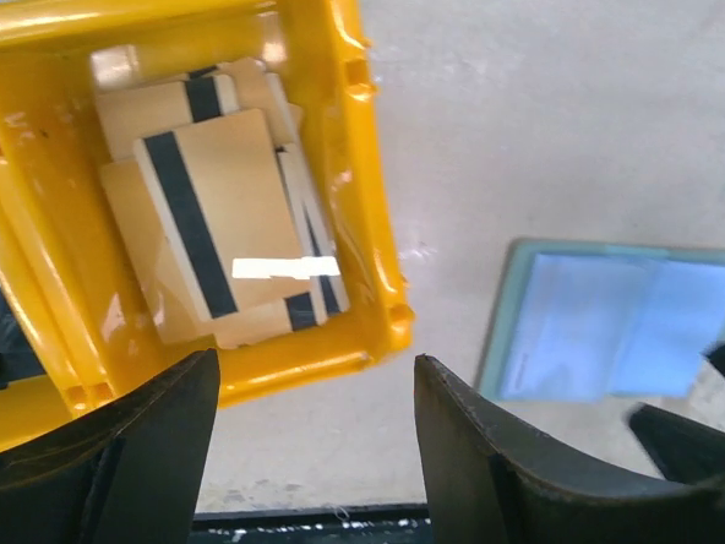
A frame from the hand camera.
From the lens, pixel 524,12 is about 10 in away.
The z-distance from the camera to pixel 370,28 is 9 in.
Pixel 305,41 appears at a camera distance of 7 in.
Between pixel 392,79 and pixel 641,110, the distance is 5 in.
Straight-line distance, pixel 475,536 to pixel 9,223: 6 in.
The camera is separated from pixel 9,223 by 6 in.
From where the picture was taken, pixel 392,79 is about 10 in away.
